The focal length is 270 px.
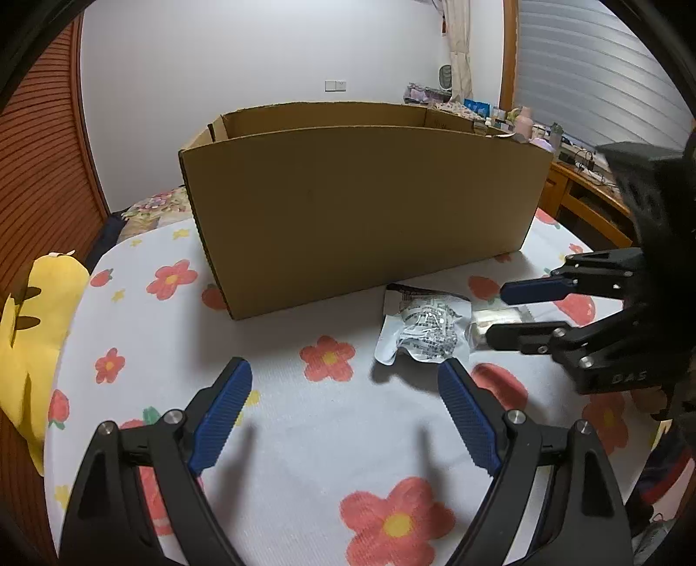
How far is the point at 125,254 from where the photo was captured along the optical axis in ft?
0.805

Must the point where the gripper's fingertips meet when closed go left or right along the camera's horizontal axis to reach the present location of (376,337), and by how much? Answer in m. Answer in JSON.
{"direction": "right", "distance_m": 0.020}

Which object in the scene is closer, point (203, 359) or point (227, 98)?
point (203, 359)

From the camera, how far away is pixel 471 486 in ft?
0.326

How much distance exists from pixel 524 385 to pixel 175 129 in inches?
83.40

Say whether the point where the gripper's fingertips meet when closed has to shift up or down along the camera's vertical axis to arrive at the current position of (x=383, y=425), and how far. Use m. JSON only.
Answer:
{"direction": "down", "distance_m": 0.039}

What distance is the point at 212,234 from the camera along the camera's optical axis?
131mm

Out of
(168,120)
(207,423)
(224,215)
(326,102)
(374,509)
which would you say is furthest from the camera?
(168,120)

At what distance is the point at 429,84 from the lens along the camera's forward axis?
70.15 inches

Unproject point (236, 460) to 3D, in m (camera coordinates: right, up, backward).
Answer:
(-0.057, -0.090, -0.110)

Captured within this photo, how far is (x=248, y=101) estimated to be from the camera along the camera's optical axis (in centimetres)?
144.4

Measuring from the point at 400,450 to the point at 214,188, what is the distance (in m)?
0.163

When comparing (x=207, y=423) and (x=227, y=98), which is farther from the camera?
(x=227, y=98)

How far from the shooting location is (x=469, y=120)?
0.266 metres

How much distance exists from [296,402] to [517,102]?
7.188ft

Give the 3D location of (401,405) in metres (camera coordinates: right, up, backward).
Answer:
(0.031, -0.066, -0.139)

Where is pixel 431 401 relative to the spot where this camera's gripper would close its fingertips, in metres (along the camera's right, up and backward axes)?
(0.050, -0.031, -0.010)

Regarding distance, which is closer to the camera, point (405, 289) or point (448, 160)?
point (448, 160)

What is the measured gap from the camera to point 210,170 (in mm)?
107

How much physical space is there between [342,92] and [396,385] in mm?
2165

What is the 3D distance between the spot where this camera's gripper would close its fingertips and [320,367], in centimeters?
3.3

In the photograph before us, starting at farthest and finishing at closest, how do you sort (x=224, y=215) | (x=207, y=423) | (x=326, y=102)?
(x=326, y=102), (x=224, y=215), (x=207, y=423)

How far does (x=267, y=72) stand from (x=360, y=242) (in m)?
1.962

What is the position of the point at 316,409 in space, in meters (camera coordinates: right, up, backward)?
(-0.016, -0.067, -0.137)

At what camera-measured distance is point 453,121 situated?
11.48 inches

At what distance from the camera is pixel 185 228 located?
28.2 centimetres

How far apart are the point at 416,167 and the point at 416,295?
0.097 metres
